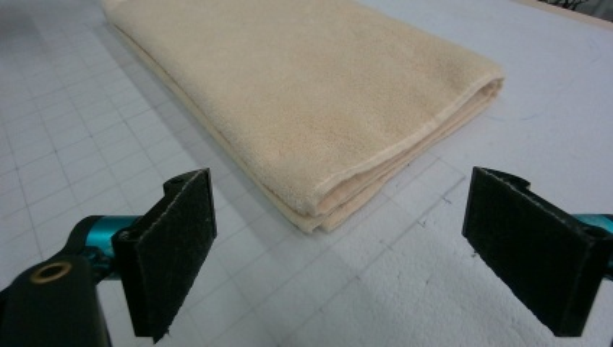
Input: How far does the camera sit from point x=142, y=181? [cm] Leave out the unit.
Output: 19
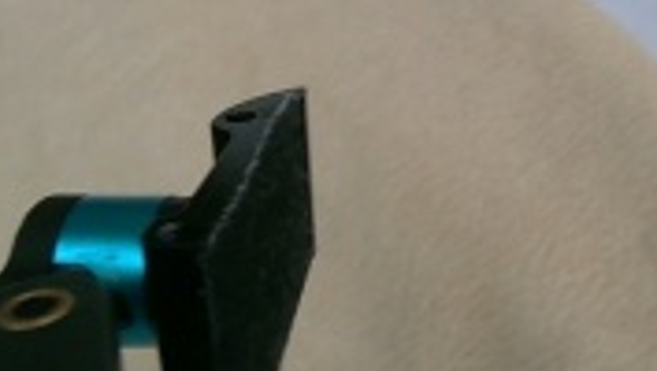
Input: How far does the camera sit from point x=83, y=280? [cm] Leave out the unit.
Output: 7
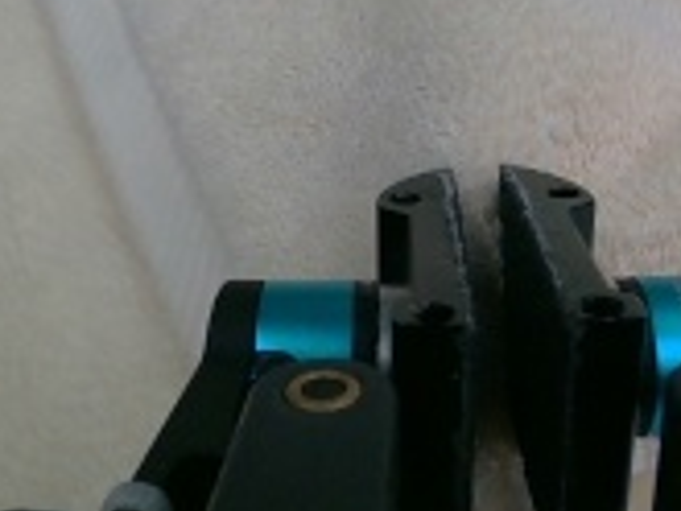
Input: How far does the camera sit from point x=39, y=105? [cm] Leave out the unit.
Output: 17
